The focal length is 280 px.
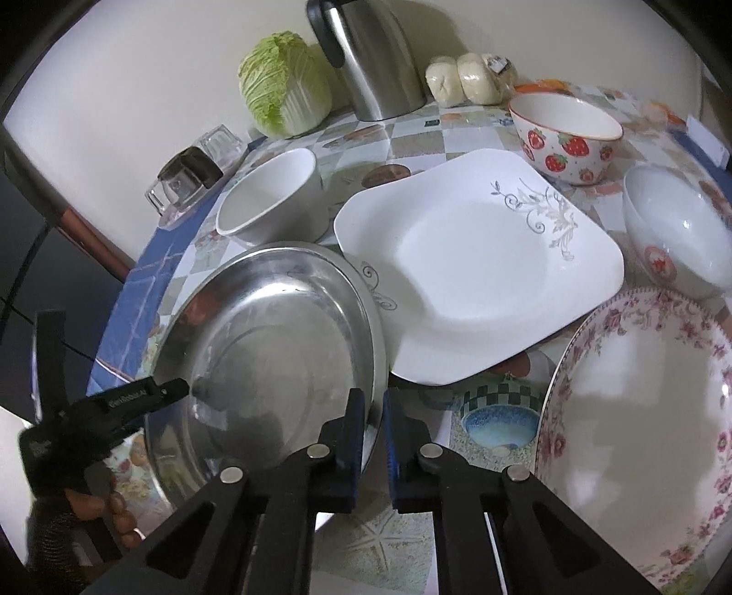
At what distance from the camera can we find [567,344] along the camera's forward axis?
136 mm

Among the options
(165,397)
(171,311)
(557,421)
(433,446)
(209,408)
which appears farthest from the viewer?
(171,311)

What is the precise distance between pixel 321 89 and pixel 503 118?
302 mm

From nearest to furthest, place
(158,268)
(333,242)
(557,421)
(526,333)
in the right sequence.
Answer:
(557,421)
(526,333)
(333,242)
(158,268)

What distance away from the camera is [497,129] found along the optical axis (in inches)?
9.90

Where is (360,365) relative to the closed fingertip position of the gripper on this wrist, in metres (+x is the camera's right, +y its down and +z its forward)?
(-0.007, -0.012, 0.036)

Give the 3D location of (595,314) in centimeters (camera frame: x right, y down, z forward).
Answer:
(11.4, -0.4, 10.9)

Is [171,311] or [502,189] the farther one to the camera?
[171,311]

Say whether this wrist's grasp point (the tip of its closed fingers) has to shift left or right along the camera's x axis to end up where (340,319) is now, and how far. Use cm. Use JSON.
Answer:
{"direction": "left", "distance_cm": 2.2}

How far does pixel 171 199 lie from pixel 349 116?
389 millimetres

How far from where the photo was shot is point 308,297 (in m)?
0.21

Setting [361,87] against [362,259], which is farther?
[361,87]

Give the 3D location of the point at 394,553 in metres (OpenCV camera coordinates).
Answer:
(0.013, 0.125, 0.115)

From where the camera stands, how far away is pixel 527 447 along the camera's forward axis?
0.12 metres

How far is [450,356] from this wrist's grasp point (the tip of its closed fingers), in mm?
44

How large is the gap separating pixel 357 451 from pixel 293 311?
0.15 meters

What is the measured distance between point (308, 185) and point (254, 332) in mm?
127

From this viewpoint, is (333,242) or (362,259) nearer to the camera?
(362,259)

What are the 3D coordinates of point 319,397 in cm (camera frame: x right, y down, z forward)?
(-3.3, 4.8, 17.4)

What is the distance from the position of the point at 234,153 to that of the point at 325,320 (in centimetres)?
54.7

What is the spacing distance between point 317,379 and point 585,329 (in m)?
0.16

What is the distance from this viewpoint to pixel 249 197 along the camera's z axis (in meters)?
0.26

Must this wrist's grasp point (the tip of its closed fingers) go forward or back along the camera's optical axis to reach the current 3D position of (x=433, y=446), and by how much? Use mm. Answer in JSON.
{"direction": "back", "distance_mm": 49}

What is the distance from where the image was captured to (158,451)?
6.66 inches

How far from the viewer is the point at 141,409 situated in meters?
0.13

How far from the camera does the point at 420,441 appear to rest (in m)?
0.09

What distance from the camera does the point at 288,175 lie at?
260 mm
